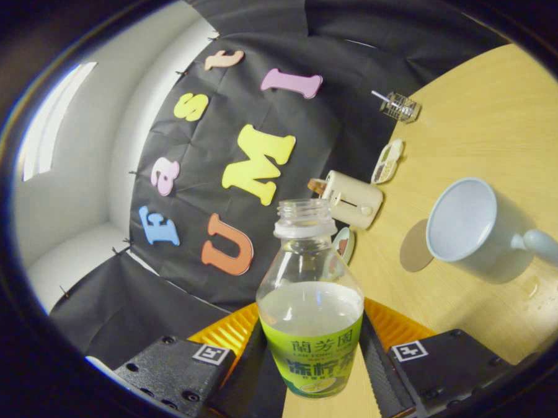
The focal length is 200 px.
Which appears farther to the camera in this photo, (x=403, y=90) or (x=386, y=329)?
(x=403, y=90)

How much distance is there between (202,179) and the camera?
905 mm

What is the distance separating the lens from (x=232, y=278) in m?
0.95

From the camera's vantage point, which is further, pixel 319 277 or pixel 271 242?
pixel 271 242

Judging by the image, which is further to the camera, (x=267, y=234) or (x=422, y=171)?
(x=267, y=234)

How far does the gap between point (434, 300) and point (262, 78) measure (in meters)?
1.07

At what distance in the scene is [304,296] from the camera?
88mm

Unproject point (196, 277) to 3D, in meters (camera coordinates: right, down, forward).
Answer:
(-0.483, 0.434, 1.005)

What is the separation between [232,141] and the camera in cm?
85.0

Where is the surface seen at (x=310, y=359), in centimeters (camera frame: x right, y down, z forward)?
(1.2, 9.6, 7.9)

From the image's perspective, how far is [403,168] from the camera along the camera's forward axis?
405 millimetres

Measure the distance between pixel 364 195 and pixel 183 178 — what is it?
856 mm

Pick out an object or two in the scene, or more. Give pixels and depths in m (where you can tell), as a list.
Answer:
- pale blue mug (472, 227)
- green label (314, 355): 0.078 m
- light wooden table (506, 131)

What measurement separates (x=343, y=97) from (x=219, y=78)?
27.05 inches

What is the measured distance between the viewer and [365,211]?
45.2 cm

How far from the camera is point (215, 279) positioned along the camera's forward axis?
3.205ft

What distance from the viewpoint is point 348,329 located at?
80 millimetres

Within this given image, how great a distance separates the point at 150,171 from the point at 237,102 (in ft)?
2.23
